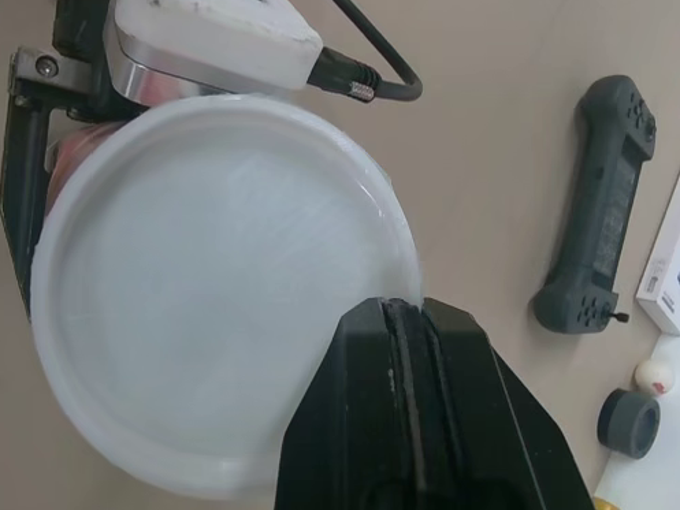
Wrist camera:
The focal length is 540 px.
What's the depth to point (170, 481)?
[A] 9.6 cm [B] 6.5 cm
[A]
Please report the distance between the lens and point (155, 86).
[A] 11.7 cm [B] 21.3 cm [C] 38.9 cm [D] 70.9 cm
[A]
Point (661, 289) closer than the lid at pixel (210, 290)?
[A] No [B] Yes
[A]
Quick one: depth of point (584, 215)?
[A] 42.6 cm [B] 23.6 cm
[A]
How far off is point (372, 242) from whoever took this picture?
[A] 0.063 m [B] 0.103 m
[B]
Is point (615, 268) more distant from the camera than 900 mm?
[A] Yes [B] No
[B]
